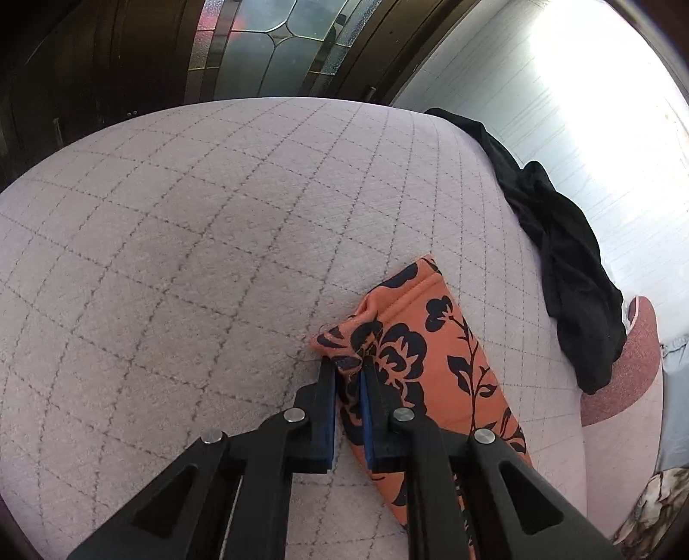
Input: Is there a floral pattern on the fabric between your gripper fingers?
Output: Yes, the fabric has a dark floral pattern.
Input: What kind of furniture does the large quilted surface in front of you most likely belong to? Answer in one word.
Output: Bed
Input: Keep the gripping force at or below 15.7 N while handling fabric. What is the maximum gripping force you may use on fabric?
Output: The maximum gripping force is 15.7 N.
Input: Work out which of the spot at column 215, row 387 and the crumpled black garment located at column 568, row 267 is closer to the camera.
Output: The spot at column 215, row 387.
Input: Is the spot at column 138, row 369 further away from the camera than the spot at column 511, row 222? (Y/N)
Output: N.
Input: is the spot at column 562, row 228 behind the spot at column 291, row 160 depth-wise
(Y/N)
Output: Y.
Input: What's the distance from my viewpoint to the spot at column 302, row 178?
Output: 15.7 centimetres.
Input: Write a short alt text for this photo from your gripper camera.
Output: A black two-fingered gripper pinches a patterned cloth above a pale quilted surface.
